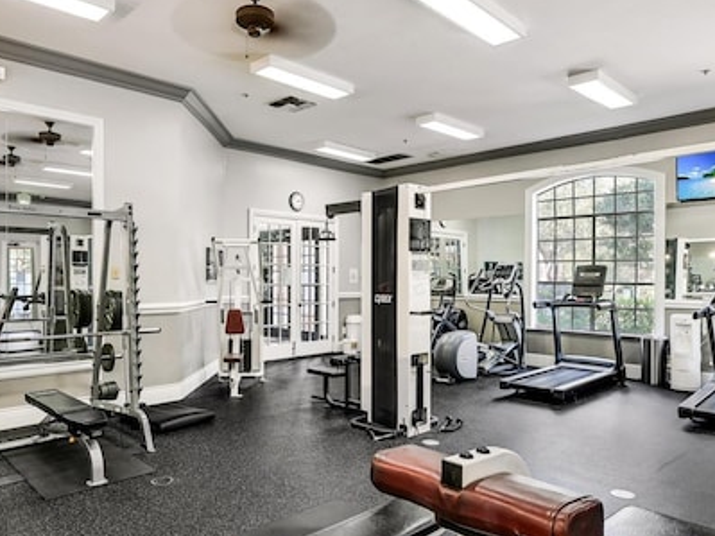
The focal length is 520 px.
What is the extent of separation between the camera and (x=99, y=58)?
4666mm

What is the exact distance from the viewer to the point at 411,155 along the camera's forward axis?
29.2ft

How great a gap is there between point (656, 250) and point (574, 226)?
4.14ft

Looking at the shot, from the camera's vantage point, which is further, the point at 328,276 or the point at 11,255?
the point at 328,276

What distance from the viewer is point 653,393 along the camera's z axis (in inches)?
257

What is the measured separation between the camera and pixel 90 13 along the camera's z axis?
11.8ft

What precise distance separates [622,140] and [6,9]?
7.34 m

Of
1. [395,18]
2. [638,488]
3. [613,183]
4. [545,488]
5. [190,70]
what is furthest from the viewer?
[613,183]

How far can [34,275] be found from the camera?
15.4 ft

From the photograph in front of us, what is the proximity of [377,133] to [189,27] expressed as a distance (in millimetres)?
3663

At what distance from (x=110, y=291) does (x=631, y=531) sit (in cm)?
417

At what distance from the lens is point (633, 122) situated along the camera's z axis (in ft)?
24.0

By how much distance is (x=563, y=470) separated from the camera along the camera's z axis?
3.89 m

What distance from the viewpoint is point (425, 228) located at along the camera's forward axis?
15.2ft

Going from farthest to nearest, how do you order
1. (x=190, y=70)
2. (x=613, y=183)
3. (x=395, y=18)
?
1. (x=613, y=183)
2. (x=190, y=70)
3. (x=395, y=18)

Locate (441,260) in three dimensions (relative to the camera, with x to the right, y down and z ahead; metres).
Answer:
(1.49, -0.12, 9.57)

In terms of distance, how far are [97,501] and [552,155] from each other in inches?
296

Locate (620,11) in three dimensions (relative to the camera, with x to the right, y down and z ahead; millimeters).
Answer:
(2002, -1962, 4237)

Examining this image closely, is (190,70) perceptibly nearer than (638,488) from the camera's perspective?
No

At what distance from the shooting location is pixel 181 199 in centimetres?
563

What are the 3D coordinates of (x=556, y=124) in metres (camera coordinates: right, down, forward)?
(2.64, -1.92, 7.30)

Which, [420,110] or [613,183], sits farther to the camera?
[613,183]

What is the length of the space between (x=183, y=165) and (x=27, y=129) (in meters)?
1.56
